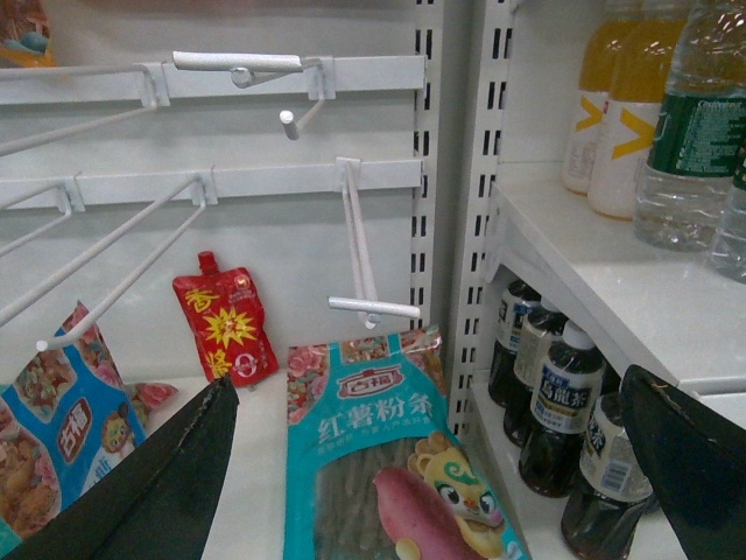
claw tip to the teal noodle packet near column 385, row 487 distance ... 34.9 centimetres
the teal snack bag near column 71, row 426 in-plane gripper correction ... left: 22.2 centimetres; down: 16.9 centimetres
the teal snack bag near column 71, row 426 forward offset from the gripper tips along the approach axis ... 15.4 centimetres
